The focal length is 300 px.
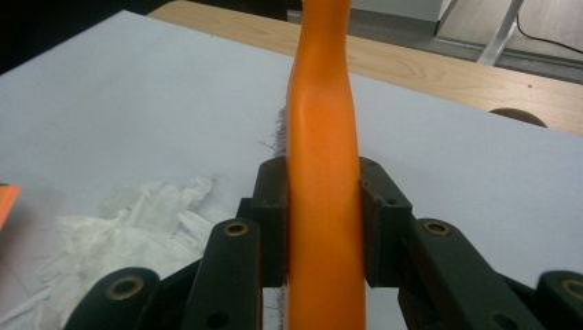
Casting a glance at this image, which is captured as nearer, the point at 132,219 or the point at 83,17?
the point at 132,219

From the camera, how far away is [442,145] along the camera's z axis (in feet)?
0.76

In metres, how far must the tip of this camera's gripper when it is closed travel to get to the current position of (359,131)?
0.15

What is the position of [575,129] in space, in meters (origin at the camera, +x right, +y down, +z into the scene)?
(0.238, -0.029, 0.248)

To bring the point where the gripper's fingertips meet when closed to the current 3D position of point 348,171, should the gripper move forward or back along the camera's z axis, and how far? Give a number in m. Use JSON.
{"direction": "back", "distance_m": 0.023}

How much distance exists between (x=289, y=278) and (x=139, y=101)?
0.29 metres

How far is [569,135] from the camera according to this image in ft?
0.74

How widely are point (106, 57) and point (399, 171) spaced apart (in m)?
0.38

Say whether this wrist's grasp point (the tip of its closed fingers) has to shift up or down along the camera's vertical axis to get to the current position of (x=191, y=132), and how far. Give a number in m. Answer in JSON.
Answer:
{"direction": "up", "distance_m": 0.036}

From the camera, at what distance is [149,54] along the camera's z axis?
37.0 cm

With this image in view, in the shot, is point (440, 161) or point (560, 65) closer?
point (440, 161)

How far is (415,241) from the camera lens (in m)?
0.07

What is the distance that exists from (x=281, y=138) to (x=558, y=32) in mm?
1806

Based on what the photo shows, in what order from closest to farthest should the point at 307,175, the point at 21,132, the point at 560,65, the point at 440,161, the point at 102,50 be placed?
the point at 307,175, the point at 440,161, the point at 21,132, the point at 102,50, the point at 560,65

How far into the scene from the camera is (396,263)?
78 mm

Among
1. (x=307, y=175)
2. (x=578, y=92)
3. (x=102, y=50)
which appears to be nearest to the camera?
(x=307, y=175)

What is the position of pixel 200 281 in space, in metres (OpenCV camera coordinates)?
(-0.017, 0.021, 0.055)

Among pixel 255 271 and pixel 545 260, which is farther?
pixel 545 260

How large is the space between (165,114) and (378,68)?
0.764 feet

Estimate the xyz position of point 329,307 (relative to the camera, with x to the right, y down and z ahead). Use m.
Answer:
(0.010, 0.037, 0.078)

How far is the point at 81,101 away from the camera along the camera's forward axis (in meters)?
0.32

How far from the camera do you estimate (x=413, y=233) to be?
0.07 metres

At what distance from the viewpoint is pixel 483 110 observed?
9.84 inches

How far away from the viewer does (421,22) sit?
153.3 cm

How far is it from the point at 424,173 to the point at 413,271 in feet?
0.53

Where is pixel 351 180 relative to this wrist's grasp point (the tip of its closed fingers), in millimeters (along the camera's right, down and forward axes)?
(9, -2, -23)

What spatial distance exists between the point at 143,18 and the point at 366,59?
1.079 feet
